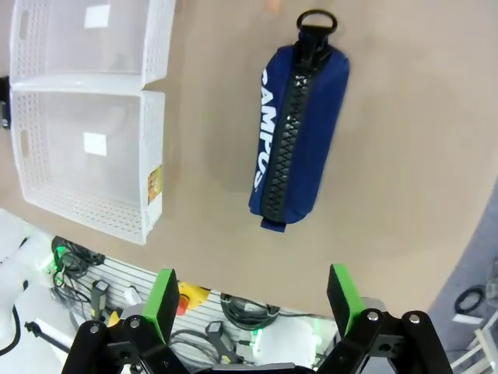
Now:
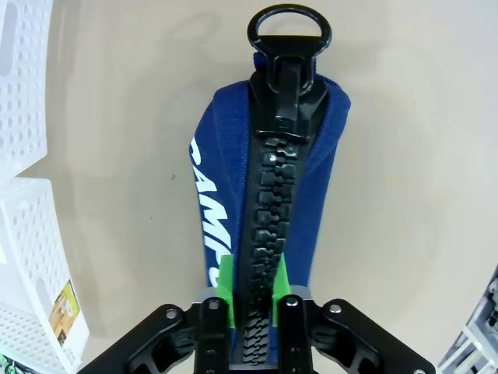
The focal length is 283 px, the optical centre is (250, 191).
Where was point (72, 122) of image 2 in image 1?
[187, 59]
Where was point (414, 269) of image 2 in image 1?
[402, 190]
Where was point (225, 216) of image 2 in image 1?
[274, 115]
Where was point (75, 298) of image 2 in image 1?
[161, 178]
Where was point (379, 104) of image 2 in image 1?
[376, 67]
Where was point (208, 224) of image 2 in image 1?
[264, 123]
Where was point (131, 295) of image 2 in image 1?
[203, 178]
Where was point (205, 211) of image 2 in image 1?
[264, 116]
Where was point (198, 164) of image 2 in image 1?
[264, 84]
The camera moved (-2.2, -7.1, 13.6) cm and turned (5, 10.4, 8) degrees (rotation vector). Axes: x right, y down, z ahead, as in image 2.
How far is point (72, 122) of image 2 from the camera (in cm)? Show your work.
Match in image 1: (187, 59)
Lens distortion: too large to triangulate
Estimated depth ~ 18.8 cm
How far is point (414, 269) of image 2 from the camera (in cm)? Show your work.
Match in image 1: (402, 190)
Lens distortion: too large to triangulate
Estimated depth ~ 24.1 cm
